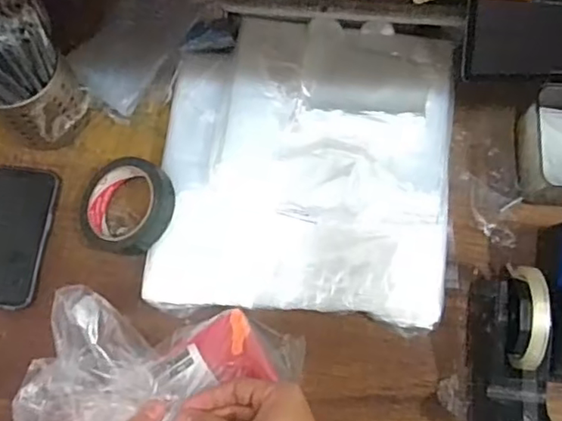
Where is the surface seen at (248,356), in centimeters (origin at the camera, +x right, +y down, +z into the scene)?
(-3.0, 13.6, 57.0)

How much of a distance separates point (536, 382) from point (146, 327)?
1.283ft

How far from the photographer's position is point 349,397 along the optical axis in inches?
25.00

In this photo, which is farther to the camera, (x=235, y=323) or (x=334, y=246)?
(x=334, y=246)

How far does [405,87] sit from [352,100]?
2.50 inches

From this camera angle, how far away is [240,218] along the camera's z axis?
0.635m

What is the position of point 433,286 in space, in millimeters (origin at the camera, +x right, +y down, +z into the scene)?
(161, 79, 626)

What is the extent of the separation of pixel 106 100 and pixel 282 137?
210mm

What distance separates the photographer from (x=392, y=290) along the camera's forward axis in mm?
627

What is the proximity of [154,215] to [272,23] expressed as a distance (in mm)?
259

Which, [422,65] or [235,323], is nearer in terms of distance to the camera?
[235,323]

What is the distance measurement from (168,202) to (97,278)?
0.115m

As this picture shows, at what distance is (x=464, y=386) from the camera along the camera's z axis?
62.6 cm

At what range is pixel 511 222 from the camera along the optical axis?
2.167 feet

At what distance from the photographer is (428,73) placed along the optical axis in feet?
2.154

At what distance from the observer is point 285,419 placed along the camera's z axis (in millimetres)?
475

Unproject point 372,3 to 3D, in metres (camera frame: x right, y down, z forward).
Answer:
(0.101, -0.227, 0.635)

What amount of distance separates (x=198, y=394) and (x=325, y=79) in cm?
35.3

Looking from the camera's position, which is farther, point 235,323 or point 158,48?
point 158,48

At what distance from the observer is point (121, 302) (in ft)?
2.123

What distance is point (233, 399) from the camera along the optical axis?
50.8 centimetres
